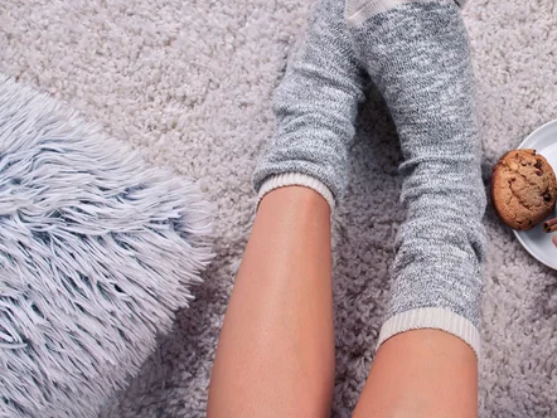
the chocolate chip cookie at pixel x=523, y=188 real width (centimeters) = 6.7
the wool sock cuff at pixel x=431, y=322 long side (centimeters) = 9.0
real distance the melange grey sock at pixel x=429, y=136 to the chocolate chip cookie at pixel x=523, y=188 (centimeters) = 11.2
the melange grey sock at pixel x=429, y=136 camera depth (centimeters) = 81.3
